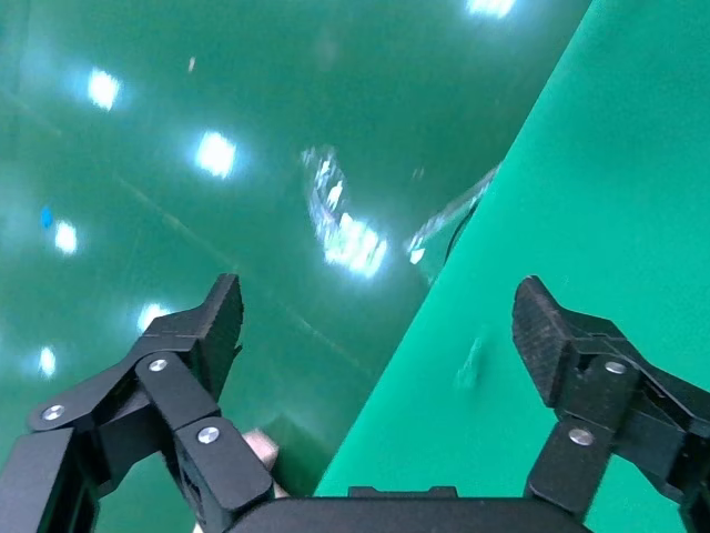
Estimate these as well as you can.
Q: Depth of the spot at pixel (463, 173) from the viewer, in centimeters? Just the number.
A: 29.2
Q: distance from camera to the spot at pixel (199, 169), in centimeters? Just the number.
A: 41.9
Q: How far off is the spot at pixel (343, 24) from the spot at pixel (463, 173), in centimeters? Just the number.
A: 14.2
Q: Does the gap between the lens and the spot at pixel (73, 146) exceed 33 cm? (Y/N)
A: Y
